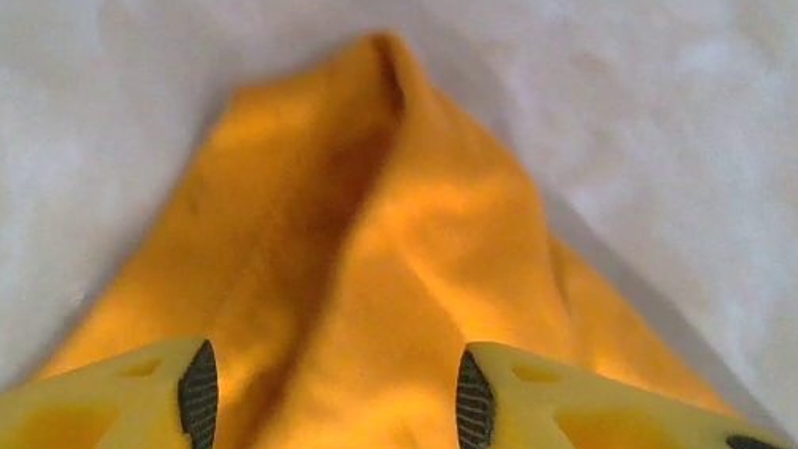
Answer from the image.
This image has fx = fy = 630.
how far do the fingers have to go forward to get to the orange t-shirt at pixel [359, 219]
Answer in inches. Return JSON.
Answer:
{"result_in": 1.5}
